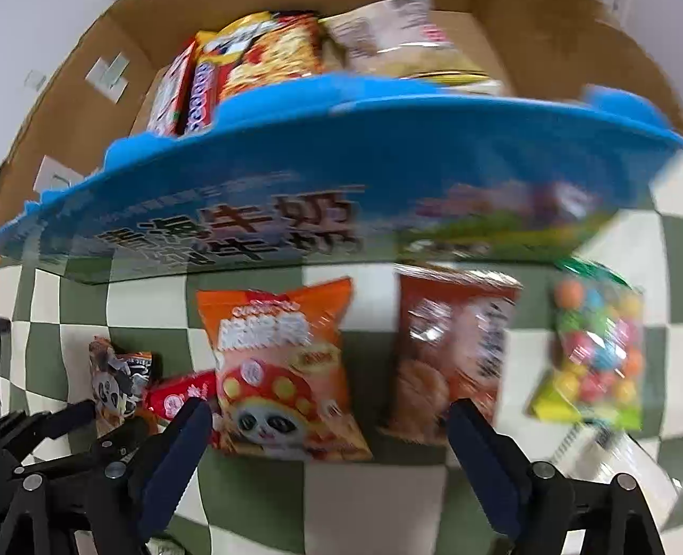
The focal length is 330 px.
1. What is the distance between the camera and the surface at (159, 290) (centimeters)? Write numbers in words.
twenty centimetres
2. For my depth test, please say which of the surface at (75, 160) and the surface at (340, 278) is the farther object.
the surface at (75, 160)
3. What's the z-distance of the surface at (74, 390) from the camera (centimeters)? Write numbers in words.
twenty centimetres
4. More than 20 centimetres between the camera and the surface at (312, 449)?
no
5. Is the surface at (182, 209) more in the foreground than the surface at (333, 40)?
yes
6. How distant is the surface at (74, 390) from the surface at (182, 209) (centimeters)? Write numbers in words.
twenty-four centimetres
